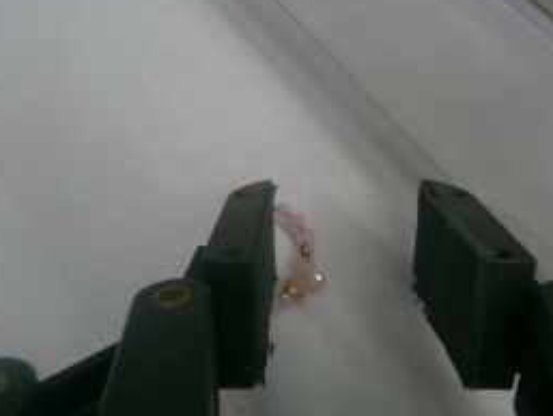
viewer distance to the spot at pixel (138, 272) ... 12.0 centimetres.
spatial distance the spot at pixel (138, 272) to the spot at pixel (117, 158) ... 3.2 centimetres.
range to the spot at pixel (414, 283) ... 11.2 centimetres.
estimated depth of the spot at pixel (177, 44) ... 13.8 centimetres.
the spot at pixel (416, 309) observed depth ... 11.0 centimetres.
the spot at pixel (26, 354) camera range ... 11.8 centimetres.
